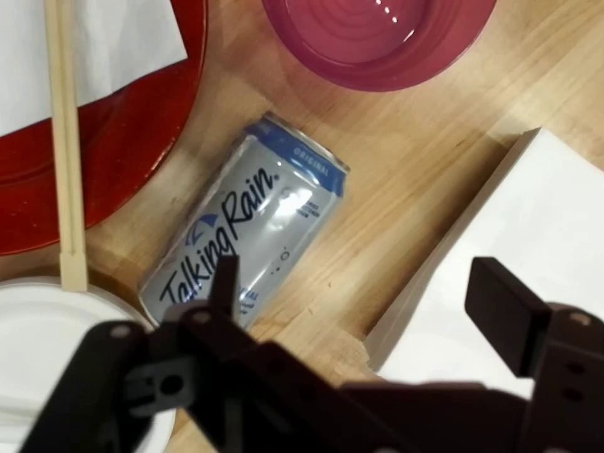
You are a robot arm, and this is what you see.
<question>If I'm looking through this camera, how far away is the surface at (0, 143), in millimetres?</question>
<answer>246</answer>
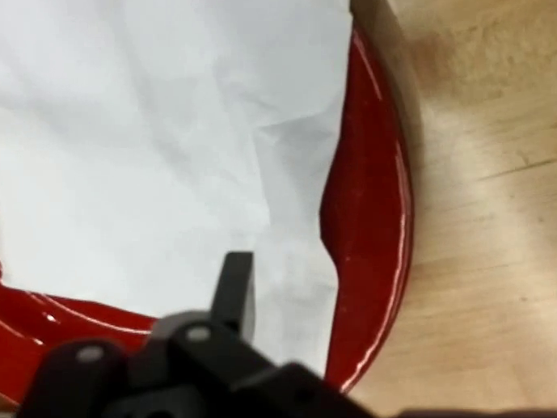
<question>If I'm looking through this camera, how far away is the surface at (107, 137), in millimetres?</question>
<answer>229</answer>
